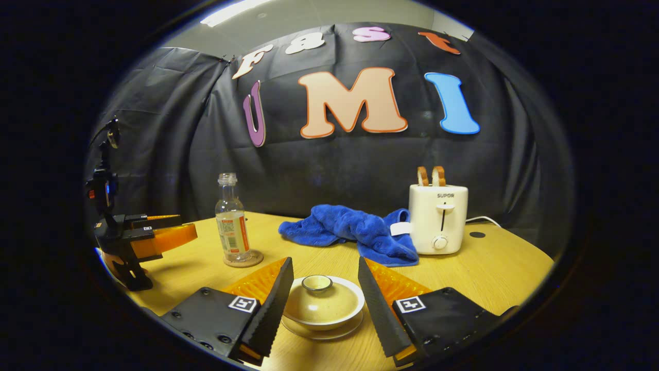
[INFO] sensor-to-pixel (376, 112) distance: 51.0 centimetres
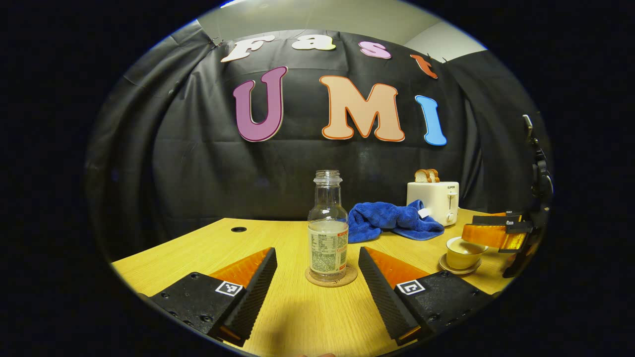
[INFO] sensor-to-pixel (191, 130) distance: 51.8 centimetres
